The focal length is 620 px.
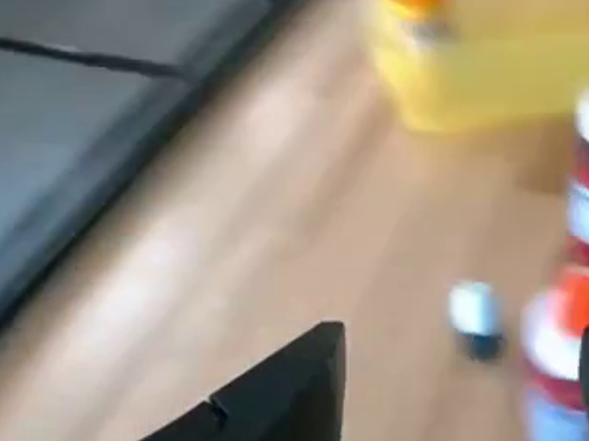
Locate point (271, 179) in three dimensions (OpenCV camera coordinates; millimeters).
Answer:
(-13, -26, 414)

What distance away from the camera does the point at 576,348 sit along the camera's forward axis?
0.175 metres

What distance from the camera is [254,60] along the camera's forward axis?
51.6 centimetres

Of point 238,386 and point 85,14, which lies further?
point 85,14

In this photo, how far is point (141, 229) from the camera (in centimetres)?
42.0

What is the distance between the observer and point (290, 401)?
74 millimetres

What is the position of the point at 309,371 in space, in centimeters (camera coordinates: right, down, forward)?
(0.2, 2.0, 8.3)

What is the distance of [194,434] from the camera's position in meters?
0.067

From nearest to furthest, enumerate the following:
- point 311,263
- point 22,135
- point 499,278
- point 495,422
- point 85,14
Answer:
point 495,422, point 499,278, point 311,263, point 22,135, point 85,14

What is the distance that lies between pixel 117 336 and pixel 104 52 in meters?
2.316

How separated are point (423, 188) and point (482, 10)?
168 mm

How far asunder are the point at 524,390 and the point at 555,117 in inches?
7.32

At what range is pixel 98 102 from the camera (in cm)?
226.2

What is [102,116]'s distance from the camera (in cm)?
219.8

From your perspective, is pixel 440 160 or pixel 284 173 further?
pixel 284 173

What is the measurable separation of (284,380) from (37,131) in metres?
2.337

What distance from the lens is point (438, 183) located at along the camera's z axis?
36.6 centimetres

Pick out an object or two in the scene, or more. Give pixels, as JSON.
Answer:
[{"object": "orange-capped bottle", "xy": [568, 359]}]
